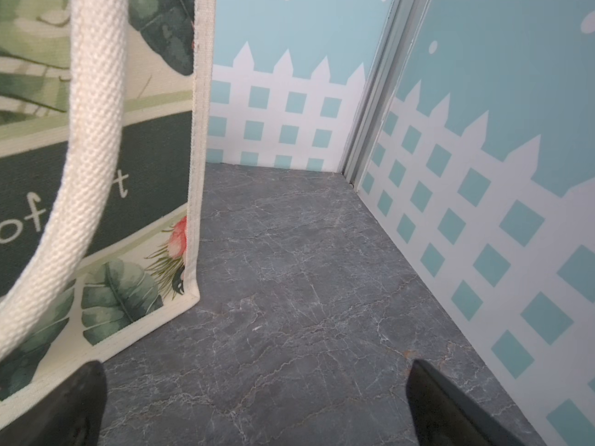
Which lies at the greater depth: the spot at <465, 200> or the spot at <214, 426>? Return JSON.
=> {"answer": "spot at <465, 200>"}
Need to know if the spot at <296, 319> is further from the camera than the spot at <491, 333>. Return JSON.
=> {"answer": false}
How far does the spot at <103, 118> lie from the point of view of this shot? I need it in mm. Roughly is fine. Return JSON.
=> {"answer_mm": 96}
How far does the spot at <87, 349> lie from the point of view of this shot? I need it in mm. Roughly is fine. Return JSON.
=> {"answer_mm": 186}
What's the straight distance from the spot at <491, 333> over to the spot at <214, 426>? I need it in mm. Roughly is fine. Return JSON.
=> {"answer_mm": 289}
